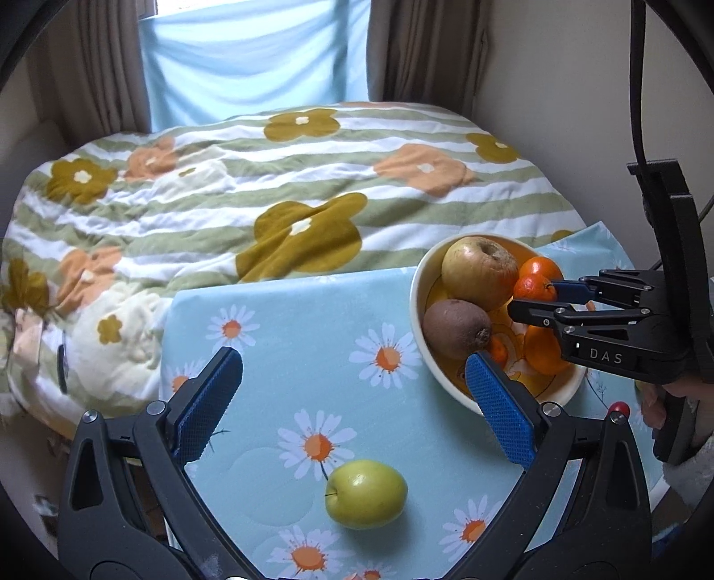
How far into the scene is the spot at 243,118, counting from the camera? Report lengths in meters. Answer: 0.875
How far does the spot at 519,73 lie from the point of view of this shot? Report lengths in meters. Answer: 0.795
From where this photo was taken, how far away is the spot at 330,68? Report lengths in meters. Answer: 1.101
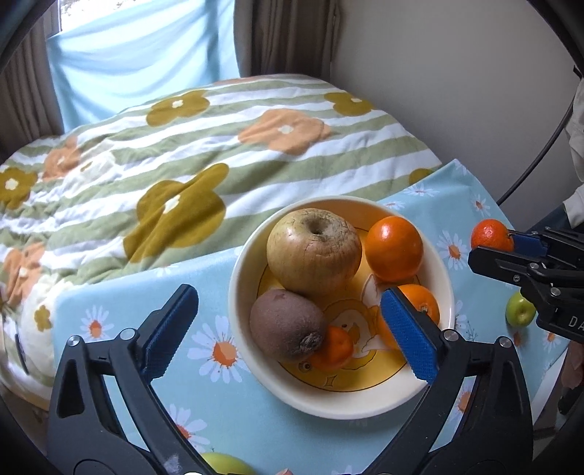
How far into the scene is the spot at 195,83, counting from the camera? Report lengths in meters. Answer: 1.061
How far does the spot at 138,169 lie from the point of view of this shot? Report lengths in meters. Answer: 0.544
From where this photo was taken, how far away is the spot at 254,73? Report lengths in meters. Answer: 1.108
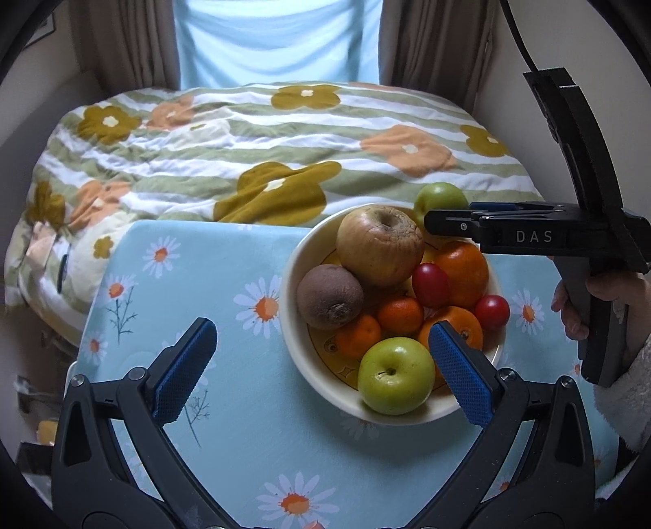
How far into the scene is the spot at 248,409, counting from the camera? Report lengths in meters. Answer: 0.166
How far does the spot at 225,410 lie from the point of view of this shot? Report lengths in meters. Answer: 0.163
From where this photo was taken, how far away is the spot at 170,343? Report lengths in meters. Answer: 0.191
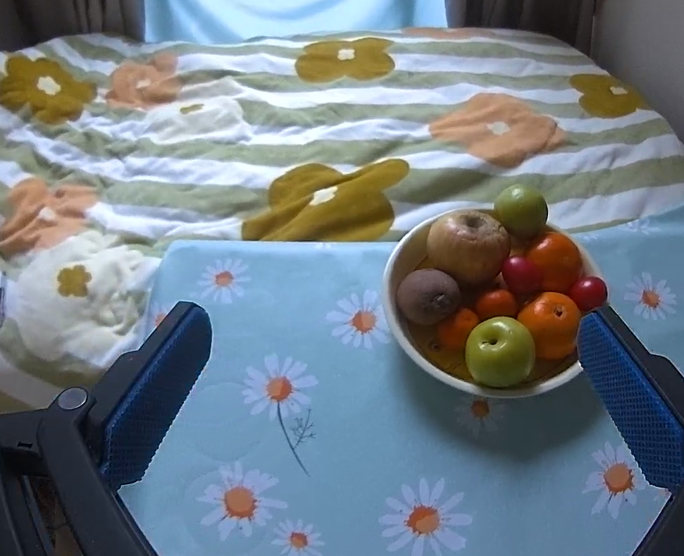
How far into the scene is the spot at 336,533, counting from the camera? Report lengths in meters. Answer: 0.279
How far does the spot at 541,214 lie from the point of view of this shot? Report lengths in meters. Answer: 0.367
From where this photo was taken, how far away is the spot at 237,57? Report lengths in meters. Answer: 1.053
